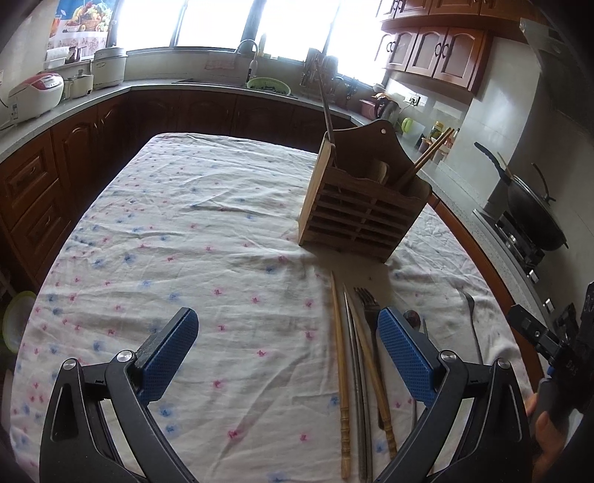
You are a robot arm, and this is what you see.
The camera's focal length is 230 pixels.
From this vantage point, how far off is the spot at pixel 266,198?
Answer:
36.7cm
Tell me how far into the scene the spot at pixel 478,242 sits, measured from the camera.
Answer:
45.9cm
What's the z-distance of the spot at pixel 262,304 from the camera?
Answer:
22.6cm
Estimate the distance from the camera to the spot at pixel 310,352.
Answer:
19.9cm
